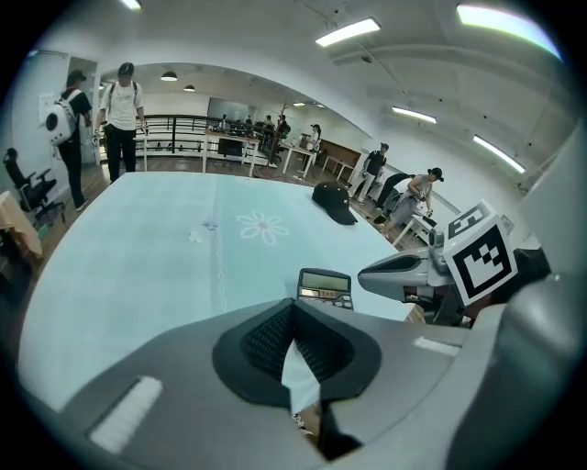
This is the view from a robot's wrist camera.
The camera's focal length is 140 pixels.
Query: For this image, determine the depth of the surface at 316,114. I need it in cm.
Result: 496 cm from the camera.
Query: Guess how far the surface at 348,172 is from the lens. I need it in cm.
Result: Depth: 515 cm.
Query: If I'm looking through this camera, how far away is the surface at 224,131, in cm?
Result: It's roughly 191 cm from the lens.
Query: Can you tell how far the surface at 339,203 is from the camera, in cm?
Result: Its depth is about 59 cm.
Query: the depth at the surface at 400,276, in cm?
Result: Looks like 14 cm.
Query: How far from the camera would you say the surface at 179,277 is, in cm?
Result: 20 cm or so.
Query: Please report the distance between the lens and the surface at 239,167. I need it in cm.
Result: Depth: 289 cm.
Query: The surface at 400,276 and the surface at 224,131: distance, in cm?
Result: About 281 cm apart.
